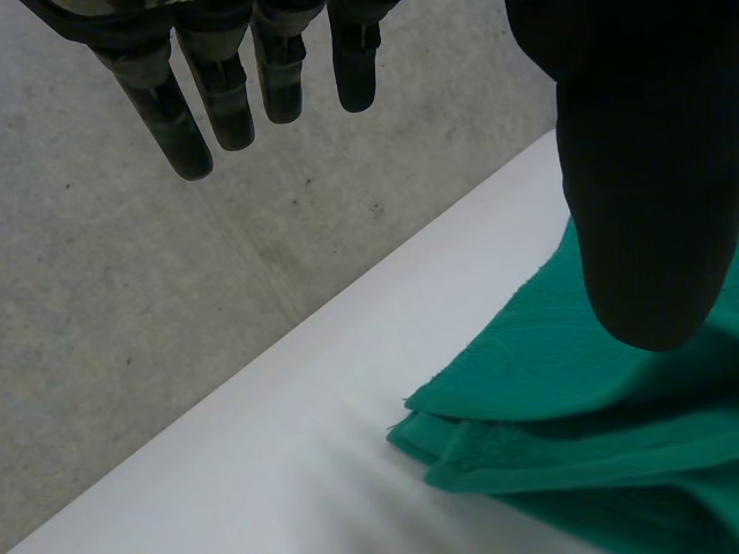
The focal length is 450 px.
Given the point at (43, 531) and the point at (465, 111), the farther one from the lens is the point at (465, 111).
Given the point at (45, 223) and the point at (221, 442), the farther one from the lens is the point at (45, 223).
The point at (161, 379) is at a depth of 60.1 centimetres.
The estimated distance from the point at (161, 379) to the point at (221, 442) is 19.3 centimetres.
The range from the camera to the point at (144, 301) is 59.0 centimetres.
The camera sees the point at (25, 37) at a depth of 52.6 centimetres.
